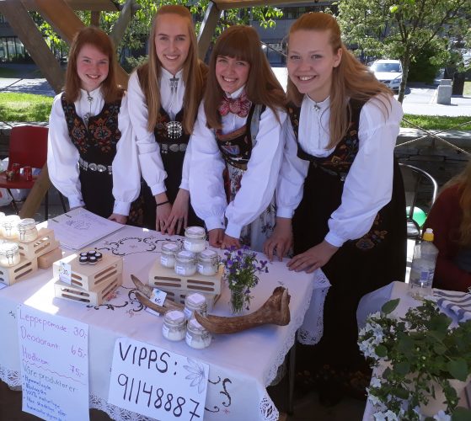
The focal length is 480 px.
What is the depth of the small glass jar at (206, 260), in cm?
147.0
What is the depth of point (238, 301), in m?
1.429
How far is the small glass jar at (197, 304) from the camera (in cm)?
133.3
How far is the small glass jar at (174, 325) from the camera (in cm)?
129.2
